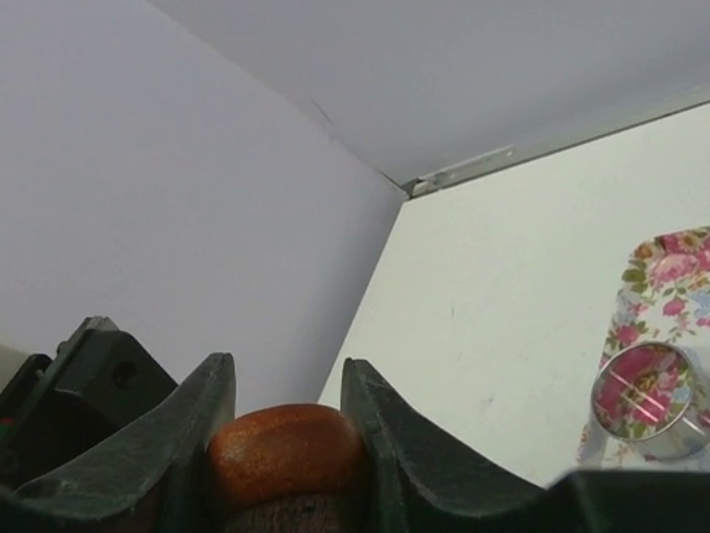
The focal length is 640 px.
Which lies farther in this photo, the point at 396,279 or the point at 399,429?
the point at 396,279

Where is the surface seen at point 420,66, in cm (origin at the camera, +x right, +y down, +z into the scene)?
(7.1, -22.2, 72.7)

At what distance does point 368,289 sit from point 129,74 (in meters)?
0.406

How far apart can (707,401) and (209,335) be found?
0.547 metres

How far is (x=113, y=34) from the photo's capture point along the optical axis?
29.79 inches

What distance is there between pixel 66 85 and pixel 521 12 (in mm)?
499

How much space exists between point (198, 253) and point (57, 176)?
0.611ft

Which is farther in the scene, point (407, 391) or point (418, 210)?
point (418, 210)

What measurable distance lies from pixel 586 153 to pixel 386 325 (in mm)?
290

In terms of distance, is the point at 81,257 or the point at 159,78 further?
the point at 159,78

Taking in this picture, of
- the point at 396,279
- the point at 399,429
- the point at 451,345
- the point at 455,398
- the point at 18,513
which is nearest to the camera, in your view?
the point at 18,513

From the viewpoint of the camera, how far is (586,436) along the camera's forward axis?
1.512ft

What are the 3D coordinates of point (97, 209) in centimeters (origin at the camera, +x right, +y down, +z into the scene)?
(-30.0, -6.7, 72.1)

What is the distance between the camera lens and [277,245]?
33.48 inches

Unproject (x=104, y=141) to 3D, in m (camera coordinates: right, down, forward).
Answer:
(-0.296, -0.147, 0.735)

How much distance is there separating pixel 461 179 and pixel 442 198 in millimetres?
35

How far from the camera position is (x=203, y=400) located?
10.7 cm

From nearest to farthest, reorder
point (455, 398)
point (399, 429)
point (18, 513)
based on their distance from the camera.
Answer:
point (18, 513) < point (399, 429) < point (455, 398)

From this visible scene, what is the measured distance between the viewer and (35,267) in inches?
26.56

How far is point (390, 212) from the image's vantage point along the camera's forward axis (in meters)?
0.963

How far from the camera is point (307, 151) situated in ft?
2.929

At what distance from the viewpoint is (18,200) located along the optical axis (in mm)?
673

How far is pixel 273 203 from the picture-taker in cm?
85.4
